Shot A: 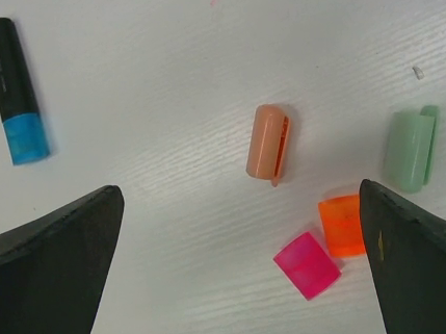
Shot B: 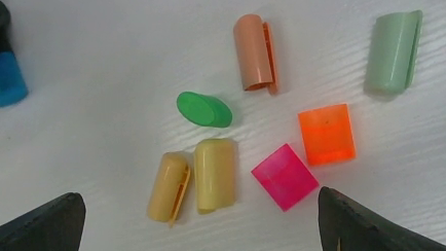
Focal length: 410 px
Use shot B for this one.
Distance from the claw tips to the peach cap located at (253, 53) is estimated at 10.6cm.
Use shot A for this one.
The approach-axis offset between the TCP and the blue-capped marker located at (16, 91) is 12.8cm.
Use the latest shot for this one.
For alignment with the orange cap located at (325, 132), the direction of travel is right.
